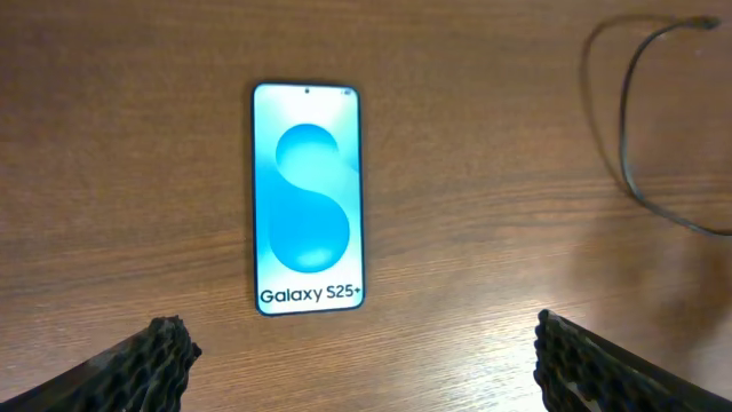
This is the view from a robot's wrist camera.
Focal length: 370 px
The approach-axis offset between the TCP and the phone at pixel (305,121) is 18.7 cm.
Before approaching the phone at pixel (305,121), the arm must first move 4.2 cm to the left and 1.1 cm up.
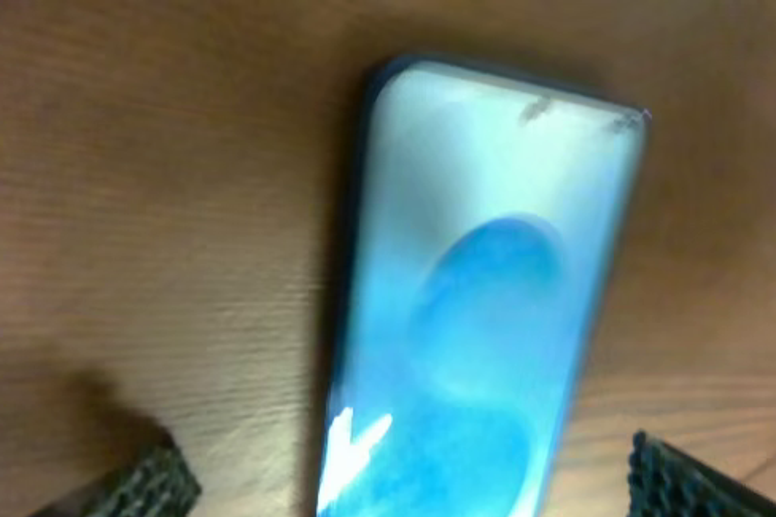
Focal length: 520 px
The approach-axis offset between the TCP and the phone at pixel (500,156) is 3.6 cm.
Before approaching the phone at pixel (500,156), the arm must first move 1.9 cm to the right and 5.0 cm up.
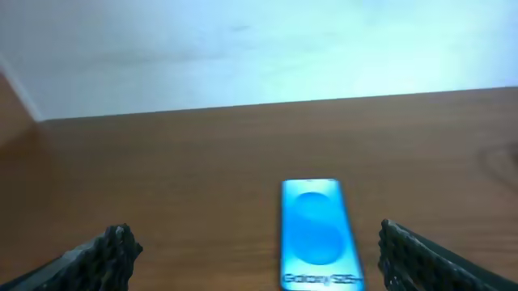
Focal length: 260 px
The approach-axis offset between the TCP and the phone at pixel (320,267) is 10.4 cm.
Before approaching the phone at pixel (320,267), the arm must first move 6.0 cm to the right and 14.4 cm down.
